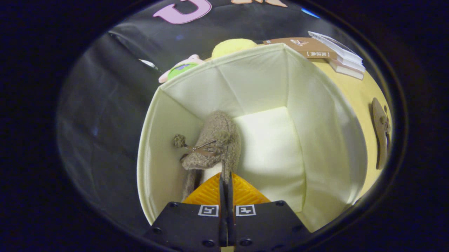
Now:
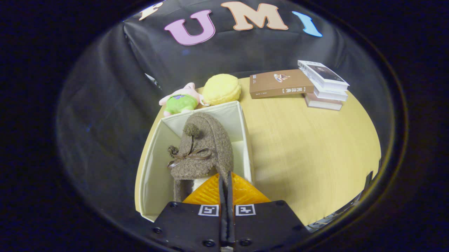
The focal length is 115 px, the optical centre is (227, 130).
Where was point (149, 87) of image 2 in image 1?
[145, 70]
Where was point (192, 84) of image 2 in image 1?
[195, 55]
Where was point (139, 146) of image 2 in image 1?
hidden
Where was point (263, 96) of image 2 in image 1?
hidden
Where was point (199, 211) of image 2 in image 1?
on the gripper
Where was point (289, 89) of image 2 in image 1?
[313, 52]
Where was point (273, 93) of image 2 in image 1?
hidden
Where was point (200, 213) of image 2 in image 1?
on the gripper
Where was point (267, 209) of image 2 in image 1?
on the gripper
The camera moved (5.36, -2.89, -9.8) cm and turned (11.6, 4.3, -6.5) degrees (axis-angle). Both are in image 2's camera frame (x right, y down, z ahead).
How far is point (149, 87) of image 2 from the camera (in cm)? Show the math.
In image 1: (145, 70)
Lens distortion: too large to triangulate
Depth by eye ≈ 63.0 cm
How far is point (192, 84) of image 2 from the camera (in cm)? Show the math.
In image 1: (195, 55)
Lens distortion: too large to triangulate
Depth by eye ≈ 55.3 cm
